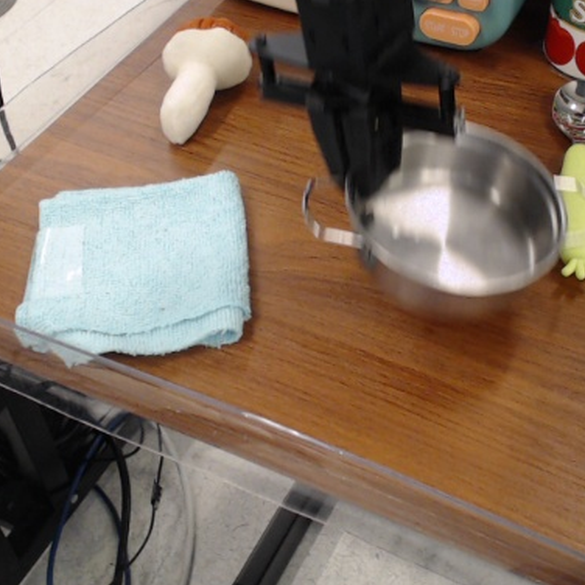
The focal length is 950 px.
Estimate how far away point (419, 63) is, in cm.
38.5
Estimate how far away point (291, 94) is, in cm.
42.4
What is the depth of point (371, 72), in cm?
38.5
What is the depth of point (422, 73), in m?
0.378
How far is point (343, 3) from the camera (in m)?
0.369
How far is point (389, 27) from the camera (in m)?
0.396
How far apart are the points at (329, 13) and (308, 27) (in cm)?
1.4
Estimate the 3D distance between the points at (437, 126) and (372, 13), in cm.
5.3
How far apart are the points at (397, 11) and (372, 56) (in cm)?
2.5
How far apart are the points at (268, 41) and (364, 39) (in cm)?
5.6
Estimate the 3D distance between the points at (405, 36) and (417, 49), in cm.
1.3
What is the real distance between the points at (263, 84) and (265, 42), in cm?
2.1
